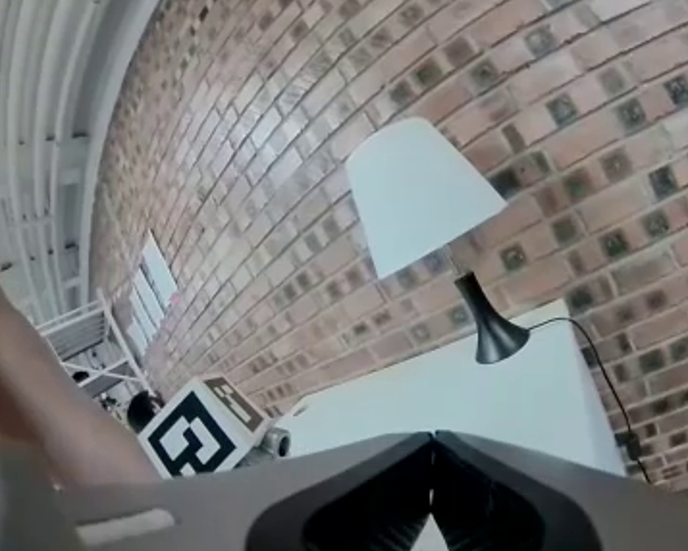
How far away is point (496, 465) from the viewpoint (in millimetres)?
66

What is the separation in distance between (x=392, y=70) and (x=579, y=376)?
1.931ft

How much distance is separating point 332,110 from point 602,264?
1.991 ft

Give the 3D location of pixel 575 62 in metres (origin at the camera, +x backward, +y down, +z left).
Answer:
(-0.302, -0.353, -0.333)

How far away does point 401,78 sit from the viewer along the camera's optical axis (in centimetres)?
48.2

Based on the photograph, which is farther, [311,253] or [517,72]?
[311,253]

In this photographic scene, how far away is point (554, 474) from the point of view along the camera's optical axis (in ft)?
0.181

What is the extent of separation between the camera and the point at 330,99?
0.582 m

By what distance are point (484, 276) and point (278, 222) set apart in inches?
20.65

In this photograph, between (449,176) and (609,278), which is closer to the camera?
(449,176)

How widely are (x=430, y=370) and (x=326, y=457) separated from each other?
1.533 feet

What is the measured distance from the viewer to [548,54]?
0.324 meters

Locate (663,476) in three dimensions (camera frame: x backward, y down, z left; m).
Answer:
(-0.318, 0.496, -0.719)

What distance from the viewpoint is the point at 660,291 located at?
29.7 cm

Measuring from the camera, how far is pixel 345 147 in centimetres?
59.0

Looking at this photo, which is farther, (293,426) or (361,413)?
(293,426)

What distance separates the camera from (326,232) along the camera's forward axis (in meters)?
0.680

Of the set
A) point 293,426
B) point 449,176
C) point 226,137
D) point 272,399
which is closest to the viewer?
point 449,176

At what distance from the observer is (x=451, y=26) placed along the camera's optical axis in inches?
15.76

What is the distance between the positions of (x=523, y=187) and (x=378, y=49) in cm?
38.8

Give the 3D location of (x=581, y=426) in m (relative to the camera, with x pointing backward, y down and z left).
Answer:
(-0.171, 0.131, -0.192)

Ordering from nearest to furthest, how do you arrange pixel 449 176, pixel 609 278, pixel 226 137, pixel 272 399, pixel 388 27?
1. pixel 449 176
2. pixel 609 278
3. pixel 388 27
4. pixel 226 137
5. pixel 272 399

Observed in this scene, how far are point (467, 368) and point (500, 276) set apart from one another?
18.4 cm
